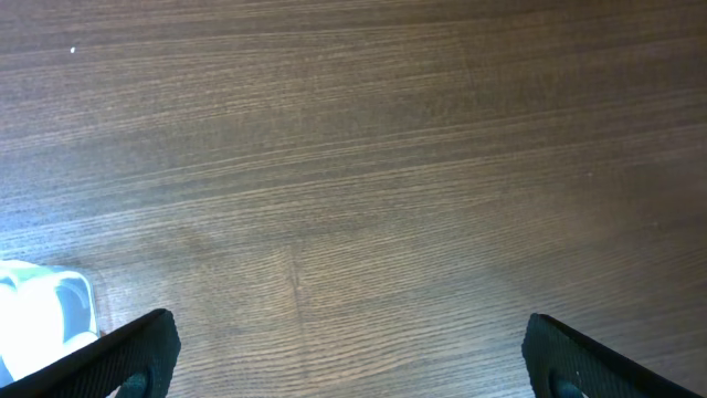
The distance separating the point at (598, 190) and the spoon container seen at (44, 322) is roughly 0.41 m.
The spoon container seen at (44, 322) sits 0.22 m from the camera.
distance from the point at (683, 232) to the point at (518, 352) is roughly 0.17 m
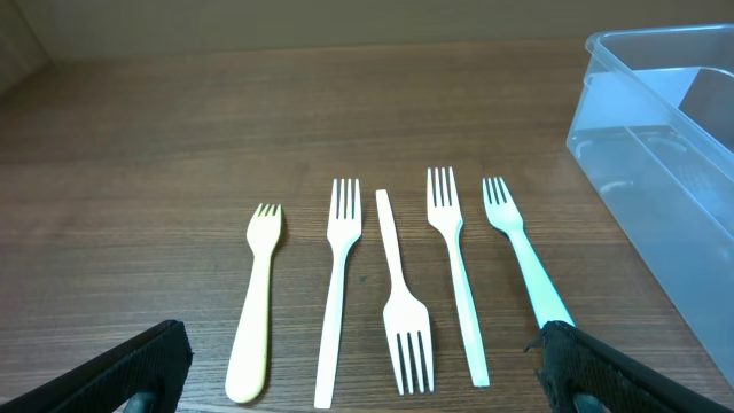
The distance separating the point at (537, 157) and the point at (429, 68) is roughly 0.22 m.
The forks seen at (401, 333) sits 0.23 m from the camera.
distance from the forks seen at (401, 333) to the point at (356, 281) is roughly 0.05 m
